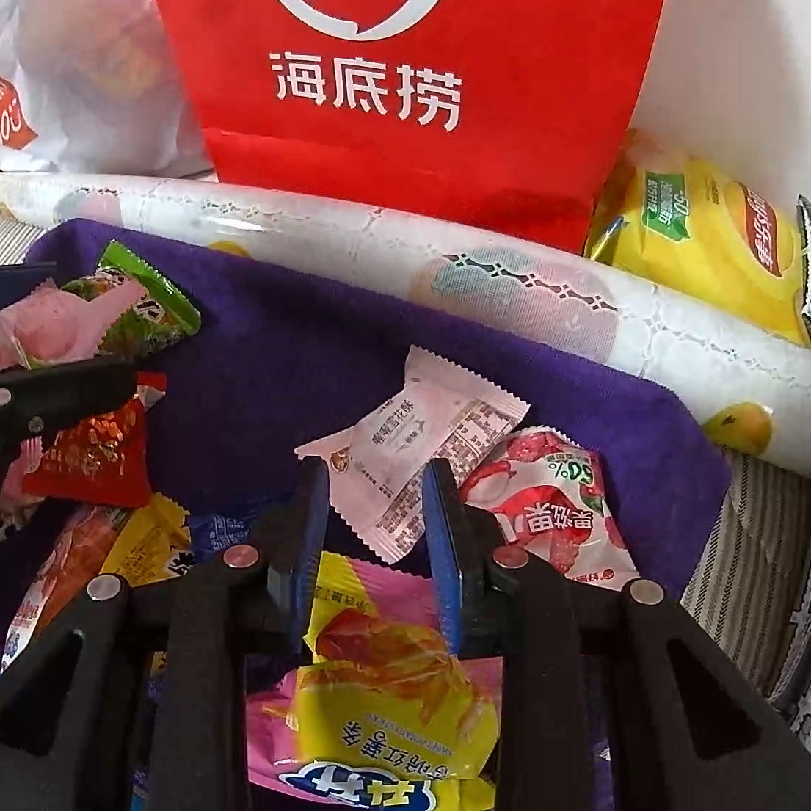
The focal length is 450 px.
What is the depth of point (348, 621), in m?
0.105
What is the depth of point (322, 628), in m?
0.103
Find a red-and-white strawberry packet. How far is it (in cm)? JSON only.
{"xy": [550, 503], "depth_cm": 13.8}
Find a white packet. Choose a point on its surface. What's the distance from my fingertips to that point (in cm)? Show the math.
Where the fingertips would meet: pixel (379, 481), depth ≈ 12.9 cm
White packet: pixel (418, 437), depth ≈ 15.7 cm
Forward = object depth − fingertip depth = 15.7 − 12.9 = 2.8 cm
Right of the fingertips ≈ 1.4 cm
Down from the fingertips ≈ -0.8 cm
Distance = √(forward² + right² + down²) = √(2.8² + 1.4² + (-0.8)²) = 3.2 cm
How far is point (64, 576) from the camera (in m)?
0.112
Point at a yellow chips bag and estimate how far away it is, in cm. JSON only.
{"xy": [712, 239], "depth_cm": 17.6}
